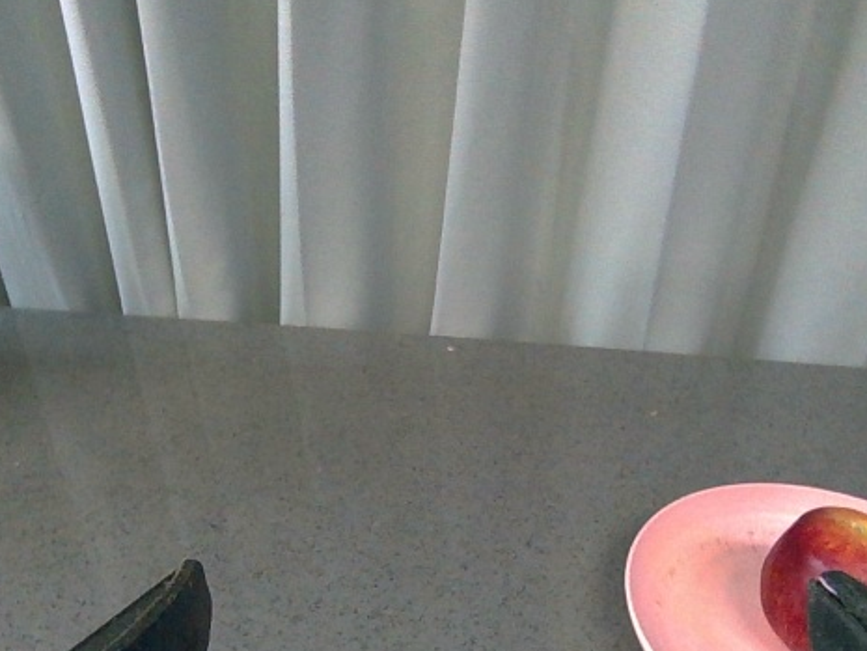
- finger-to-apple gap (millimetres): 333
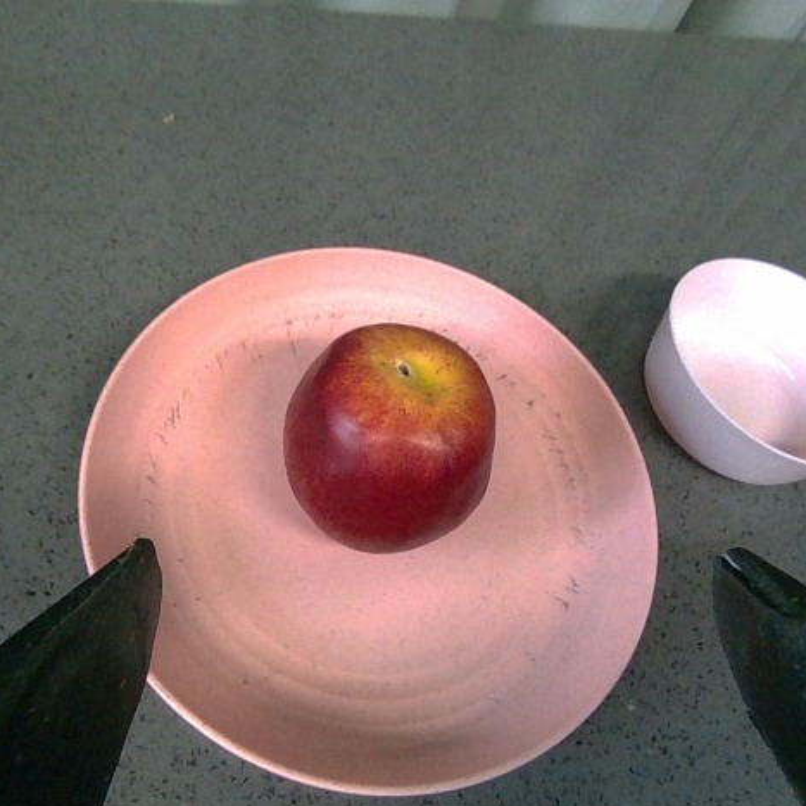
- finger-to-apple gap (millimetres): 126
